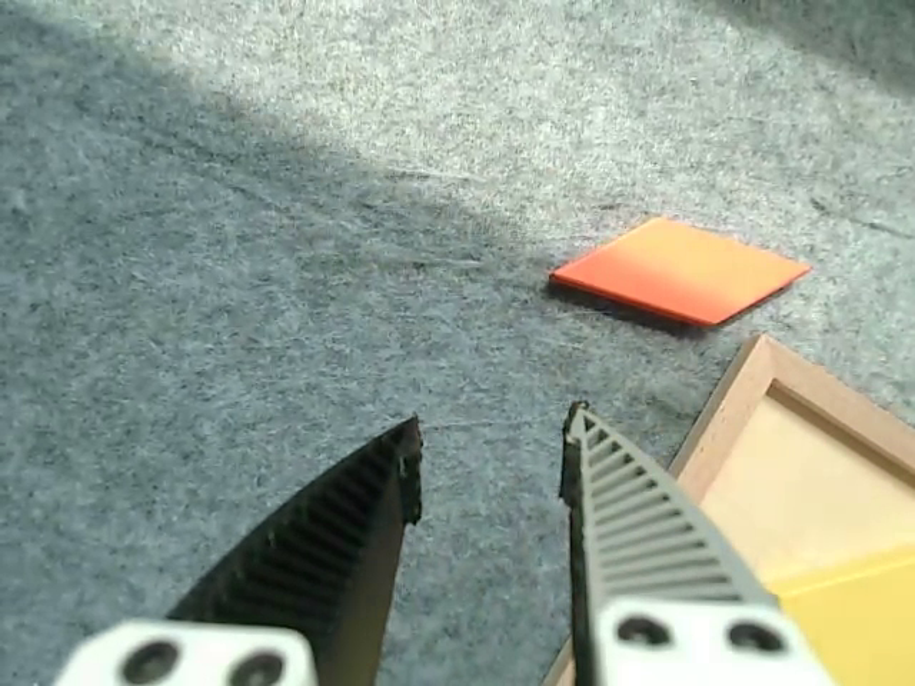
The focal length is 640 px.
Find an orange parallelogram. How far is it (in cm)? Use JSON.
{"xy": [679, 270], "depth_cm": 18.2}
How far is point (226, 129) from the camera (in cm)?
18.4
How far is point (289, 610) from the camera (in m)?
0.083
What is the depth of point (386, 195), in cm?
18.6
